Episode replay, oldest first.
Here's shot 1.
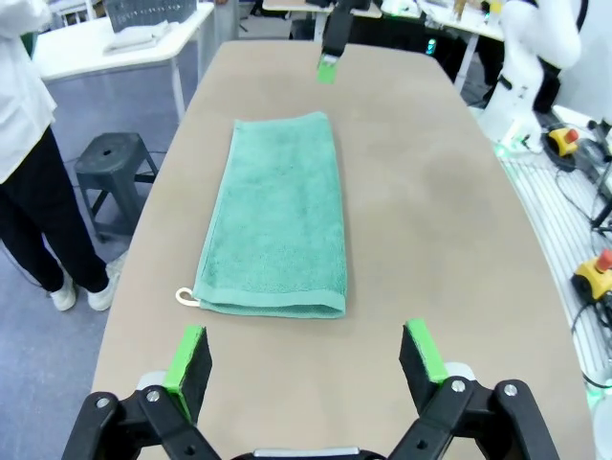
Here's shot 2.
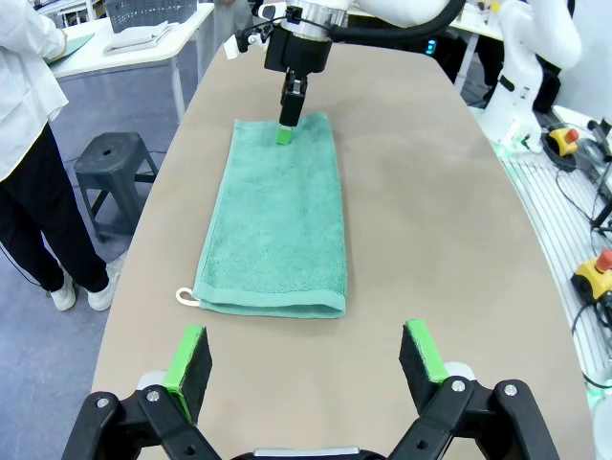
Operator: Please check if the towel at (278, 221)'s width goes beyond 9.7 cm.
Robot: yes
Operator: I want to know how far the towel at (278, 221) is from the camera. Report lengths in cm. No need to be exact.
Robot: ~45 cm
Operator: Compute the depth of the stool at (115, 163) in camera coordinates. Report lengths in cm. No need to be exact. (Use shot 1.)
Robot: ~120 cm
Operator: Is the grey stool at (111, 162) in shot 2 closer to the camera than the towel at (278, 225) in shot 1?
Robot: no
